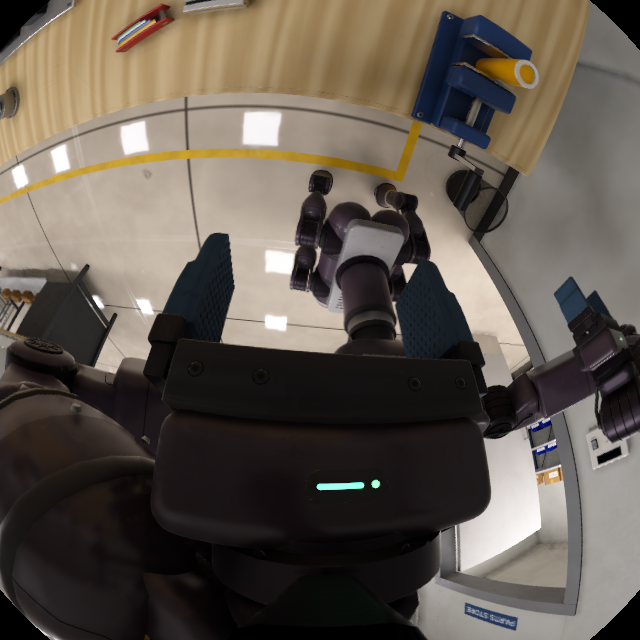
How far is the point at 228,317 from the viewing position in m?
2.03

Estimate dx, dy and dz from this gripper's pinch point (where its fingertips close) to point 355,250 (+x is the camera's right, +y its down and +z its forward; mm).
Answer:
(114, -200, 663)

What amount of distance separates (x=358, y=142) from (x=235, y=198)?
2.305 feet

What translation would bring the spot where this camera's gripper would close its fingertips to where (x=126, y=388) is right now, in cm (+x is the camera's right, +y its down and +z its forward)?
(-20.5, 9.7, 7.5)

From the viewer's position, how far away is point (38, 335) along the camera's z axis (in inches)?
39.94

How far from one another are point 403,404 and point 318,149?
126.3 cm

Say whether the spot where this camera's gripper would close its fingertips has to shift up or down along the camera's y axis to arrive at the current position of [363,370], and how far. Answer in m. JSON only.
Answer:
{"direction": "down", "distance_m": 0.039}

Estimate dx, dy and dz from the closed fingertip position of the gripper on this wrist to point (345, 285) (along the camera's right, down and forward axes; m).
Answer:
(0.080, -0.086, 0.673)

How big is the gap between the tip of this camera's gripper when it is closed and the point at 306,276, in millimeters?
866

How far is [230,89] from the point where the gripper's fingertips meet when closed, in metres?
0.39

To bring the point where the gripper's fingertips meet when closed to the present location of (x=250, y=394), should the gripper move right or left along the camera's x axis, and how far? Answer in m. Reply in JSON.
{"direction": "left", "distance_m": 0.019}

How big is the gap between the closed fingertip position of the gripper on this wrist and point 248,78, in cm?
37.7

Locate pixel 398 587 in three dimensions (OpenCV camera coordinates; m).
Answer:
(0.016, 0.055, 0.029)

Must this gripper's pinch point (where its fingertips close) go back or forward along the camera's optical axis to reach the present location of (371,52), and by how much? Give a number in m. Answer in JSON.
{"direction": "forward", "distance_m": 0.084}

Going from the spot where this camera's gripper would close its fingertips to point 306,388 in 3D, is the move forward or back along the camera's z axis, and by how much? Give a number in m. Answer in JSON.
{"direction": "back", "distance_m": 0.066}

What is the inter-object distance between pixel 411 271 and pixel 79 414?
1.77 m

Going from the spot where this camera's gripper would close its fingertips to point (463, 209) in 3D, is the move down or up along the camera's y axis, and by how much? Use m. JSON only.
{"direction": "up", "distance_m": 0.130}

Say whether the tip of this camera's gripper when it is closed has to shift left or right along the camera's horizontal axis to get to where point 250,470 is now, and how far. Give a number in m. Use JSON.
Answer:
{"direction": "left", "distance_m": 0.017}

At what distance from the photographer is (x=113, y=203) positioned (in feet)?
3.60

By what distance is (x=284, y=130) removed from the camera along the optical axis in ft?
3.05
